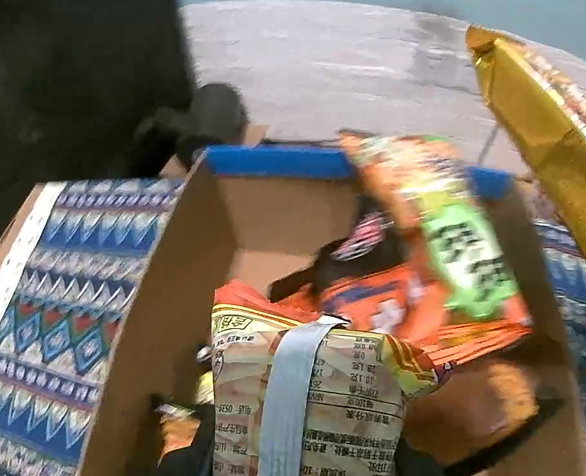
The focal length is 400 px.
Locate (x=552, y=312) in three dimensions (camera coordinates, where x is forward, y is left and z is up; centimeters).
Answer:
(17.7, -14.0, -3.4)

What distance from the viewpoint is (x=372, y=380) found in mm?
87

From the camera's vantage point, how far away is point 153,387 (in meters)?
0.206

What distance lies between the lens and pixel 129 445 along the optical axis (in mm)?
172

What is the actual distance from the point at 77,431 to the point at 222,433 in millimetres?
255

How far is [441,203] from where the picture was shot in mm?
193

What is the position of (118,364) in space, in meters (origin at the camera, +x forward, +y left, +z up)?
(0.174, 0.087, -0.059)

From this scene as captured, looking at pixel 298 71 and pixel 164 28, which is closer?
pixel 164 28

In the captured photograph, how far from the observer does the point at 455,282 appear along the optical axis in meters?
0.172

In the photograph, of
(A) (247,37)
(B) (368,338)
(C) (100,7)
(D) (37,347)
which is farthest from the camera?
(A) (247,37)

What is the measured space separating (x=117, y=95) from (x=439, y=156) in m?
0.609

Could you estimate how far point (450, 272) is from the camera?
175mm

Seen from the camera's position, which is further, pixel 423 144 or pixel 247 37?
pixel 247 37

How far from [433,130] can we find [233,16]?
0.529 metres

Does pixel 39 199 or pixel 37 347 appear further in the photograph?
pixel 39 199

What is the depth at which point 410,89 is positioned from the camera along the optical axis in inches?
32.77

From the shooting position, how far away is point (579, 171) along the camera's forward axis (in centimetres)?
11.4

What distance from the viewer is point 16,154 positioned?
0.478 m

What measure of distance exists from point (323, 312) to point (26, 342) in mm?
298

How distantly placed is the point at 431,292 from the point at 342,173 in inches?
4.85

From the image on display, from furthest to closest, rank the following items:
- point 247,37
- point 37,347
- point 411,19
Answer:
point 247,37 → point 411,19 → point 37,347

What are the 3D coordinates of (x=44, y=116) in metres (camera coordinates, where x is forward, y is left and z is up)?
(0.472, 0.351, 0.192)

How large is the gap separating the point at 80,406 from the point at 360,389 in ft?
0.929
